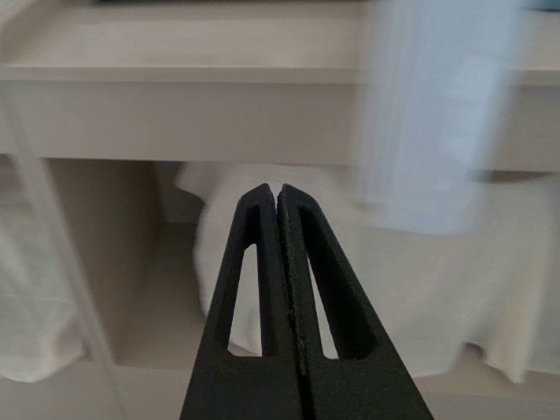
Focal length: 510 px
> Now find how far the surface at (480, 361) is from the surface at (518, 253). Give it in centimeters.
Around 20.4cm.
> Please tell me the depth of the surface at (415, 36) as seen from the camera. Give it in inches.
It's 7.5in away.
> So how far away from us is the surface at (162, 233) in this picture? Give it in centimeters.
The depth is 98.2cm.
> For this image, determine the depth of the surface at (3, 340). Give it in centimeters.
The surface at (3, 340) sits about 77.7cm away.
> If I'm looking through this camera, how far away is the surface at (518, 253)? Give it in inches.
Its depth is about 27.1in.
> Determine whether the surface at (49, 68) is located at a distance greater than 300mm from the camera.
Yes.
